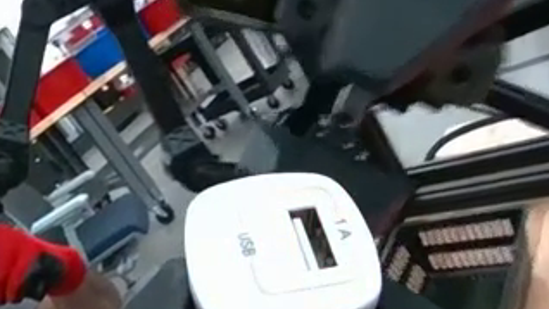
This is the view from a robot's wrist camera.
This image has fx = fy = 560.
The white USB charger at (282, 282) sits 82 mm from the camera.
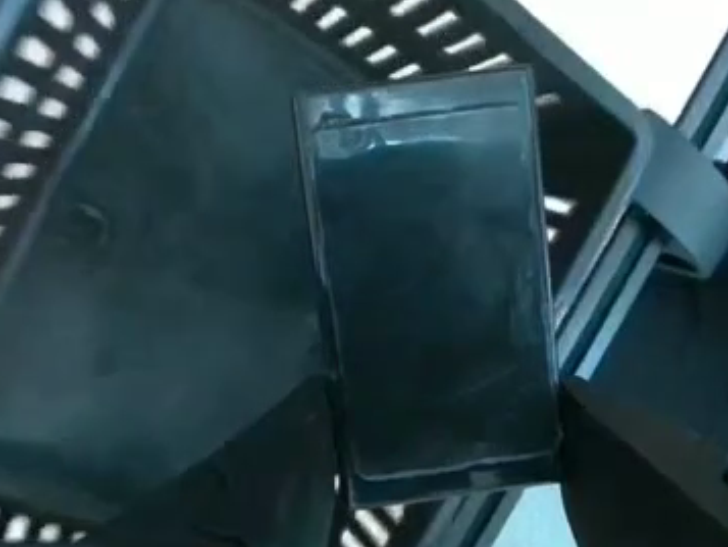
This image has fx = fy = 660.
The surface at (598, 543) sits 86 mm from the camera.
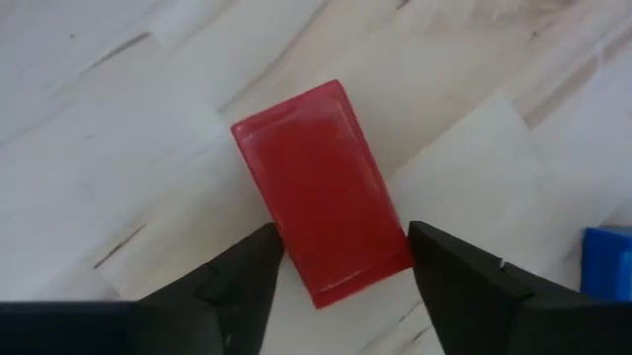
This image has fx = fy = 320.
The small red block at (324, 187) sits 92 mm from the camera.
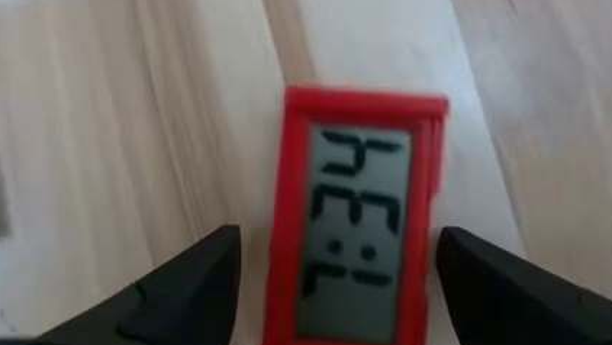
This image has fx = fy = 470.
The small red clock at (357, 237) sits 100 mm from the camera.
